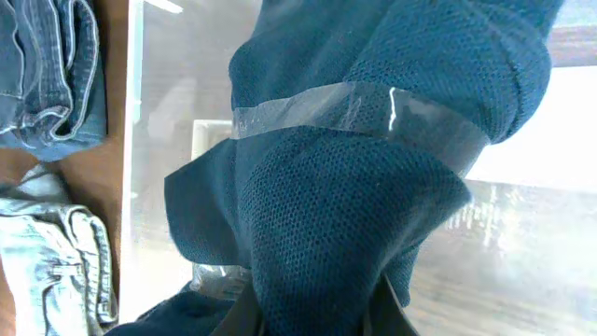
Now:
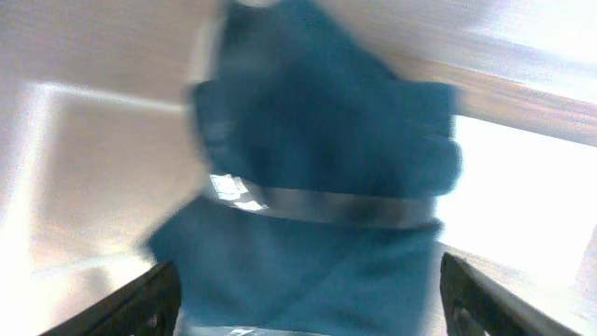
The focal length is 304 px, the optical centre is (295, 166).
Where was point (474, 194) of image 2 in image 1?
[527, 134]
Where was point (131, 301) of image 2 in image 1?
on the gripper
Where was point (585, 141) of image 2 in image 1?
out of view
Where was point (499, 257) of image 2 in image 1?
[566, 183]
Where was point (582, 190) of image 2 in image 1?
out of view
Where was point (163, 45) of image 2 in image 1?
hidden
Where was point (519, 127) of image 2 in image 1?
[556, 66]
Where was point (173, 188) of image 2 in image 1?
hidden
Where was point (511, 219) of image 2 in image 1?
[570, 148]
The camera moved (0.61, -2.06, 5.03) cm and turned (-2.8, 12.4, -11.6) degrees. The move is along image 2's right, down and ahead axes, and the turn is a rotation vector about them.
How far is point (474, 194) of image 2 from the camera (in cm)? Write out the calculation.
Match in image 1: (527, 134)
Lens distortion: small
With the camera's turn undone = (527, 134) rotated by (2.8, -12.4, 11.6) degrees = (440, 159)
Shift in y = 159 - 194 = -35 px
Pixels from centre = 159 - 166 = -7 px
Depth = (focal length * move down - pixels from centre * move ahead) / shift = (304 * (-2.06) - (-7) * 5.03) / (-35) = (-626.24 - (-35.21)) / (-35) = -591.03 / (-35) = 16.9 cm
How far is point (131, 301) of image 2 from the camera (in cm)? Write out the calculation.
Match in image 1: it moves with the camera, so can't triangulate
Depth by eye ≈ 6.8 cm
